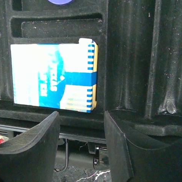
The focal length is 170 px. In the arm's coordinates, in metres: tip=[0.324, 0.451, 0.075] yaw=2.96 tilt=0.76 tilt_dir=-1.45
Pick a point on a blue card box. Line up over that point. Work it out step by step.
Blue card box: pixel (53, 77)
Where the gripper would land: (86, 108)
Error right in the image ≈ -0.034 m
Error up in the image ≈ 0.031 m
Image right, in the arm's axes = (cos(yaw), sin(yaw)) = (cos(2.96), sin(2.96)) = (-0.984, 0.181)
Image up, in the arm's axes = (-sin(yaw), cos(yaw)) = (-0.181, -0.984)
Move = error right * image right + error up * image up = -0.034 * (-0.984, 0.181) + 0.031 * (-0.181, -0.984) = (0.028, -0.037) m
Goal = tip + move = (0.324, 0.451) + (0.028, -0.037) = (0.352, 0.414) m
Length of the move = sqrt(0.028^2 + (-0.037)^2) = 0.046 m
Lined up already (within 0.02 m)? 0.046 >= 0.02, so no
